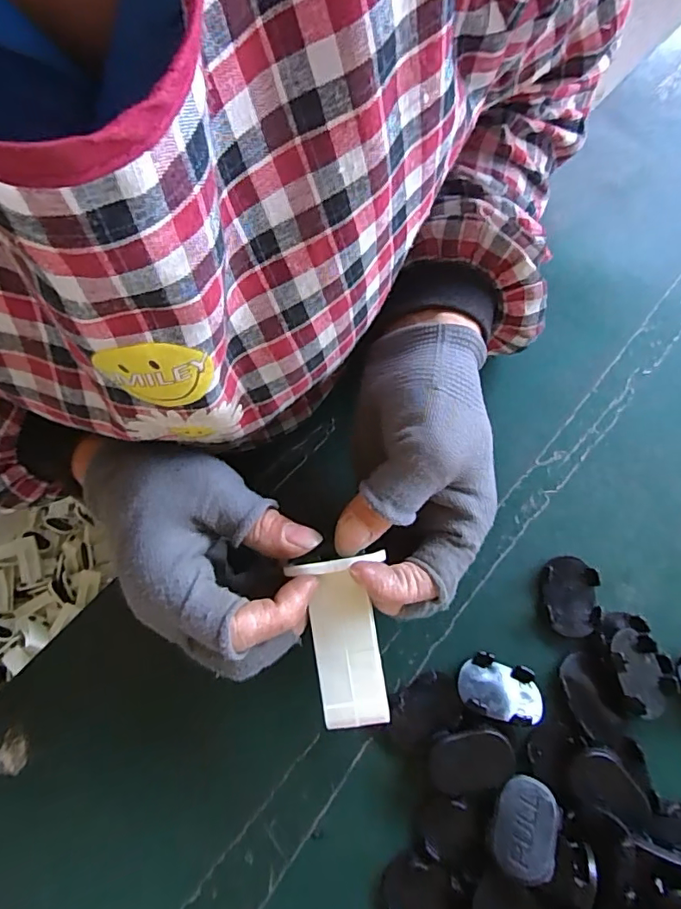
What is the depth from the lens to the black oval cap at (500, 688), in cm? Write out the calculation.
Edges: (457, 675), (544, 707)
Real size across the line of sight ≈ 4.9 cm
Size in pixels = sqrt((544 - 457)^2 + (707 - 675)^2) = 93 px
Focal length ≈ 520 px
Depth = focal length * real size / size in pixels = 520 * 4.9 / 93 = 27.4 cm
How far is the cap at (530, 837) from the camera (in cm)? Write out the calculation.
Edges: (534, 778), (518, 882)
Real size across the line of sight ≈ 5.1 cm
Size in pixels = sqrt((534 - 518)^2 + (882 - 778)^2) = 105 px
Depth = focal length * real size / size in pixels = 520 * 5.1 / 105 = 25.3 cm
